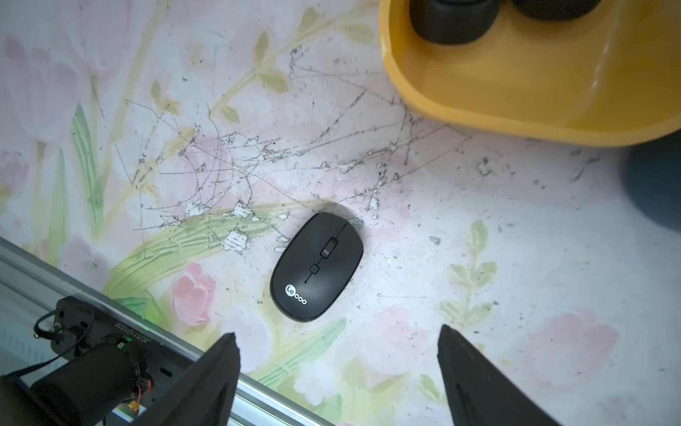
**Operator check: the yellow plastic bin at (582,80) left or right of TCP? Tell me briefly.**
My answer: right.

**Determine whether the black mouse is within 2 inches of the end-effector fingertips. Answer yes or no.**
no

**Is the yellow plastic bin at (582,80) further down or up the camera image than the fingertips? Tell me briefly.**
The yellow plastic bin at (582,80) is further up in the camera image.

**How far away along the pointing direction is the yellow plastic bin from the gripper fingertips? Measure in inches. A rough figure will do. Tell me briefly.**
5 inches along the approach axis.

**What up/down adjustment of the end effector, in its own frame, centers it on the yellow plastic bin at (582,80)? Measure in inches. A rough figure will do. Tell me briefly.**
It's 4 inches up in the gripper's frame.

